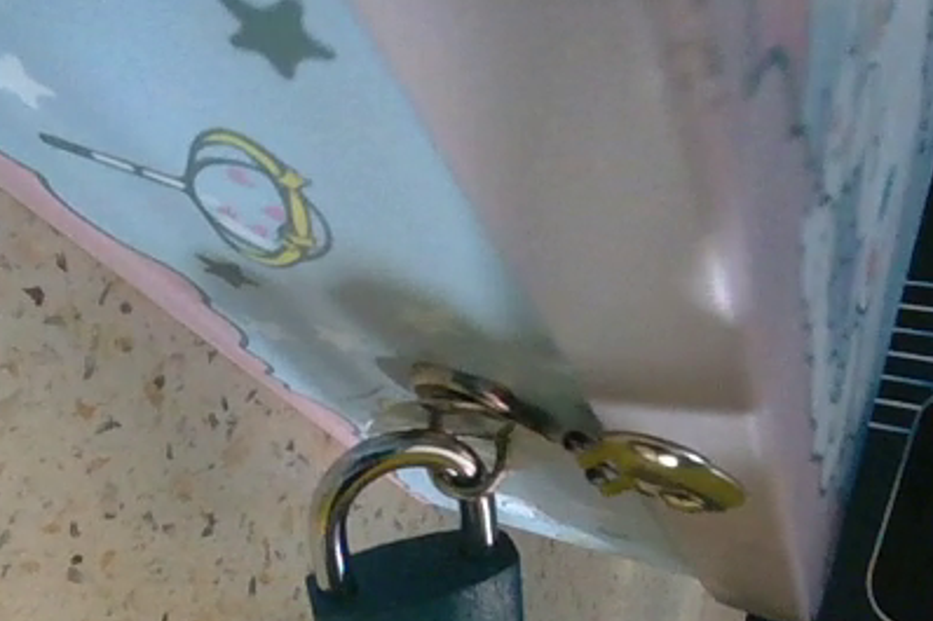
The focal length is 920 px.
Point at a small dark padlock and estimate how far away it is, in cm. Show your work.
Position in the image: (420, 612)
Edge pixels: (312, 612), (519, 569)
Span in pixels = sqrt((519 - 312)^2 + (612 - 569)^2) = 211 px
Real span: about 2.3 cm
Distance from the camera = focal length * real span / span in pixels = 920 * 2.3 / 211 = 10.0 cm
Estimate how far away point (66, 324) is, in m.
0.106
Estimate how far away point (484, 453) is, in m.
0.100
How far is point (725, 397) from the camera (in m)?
0.080
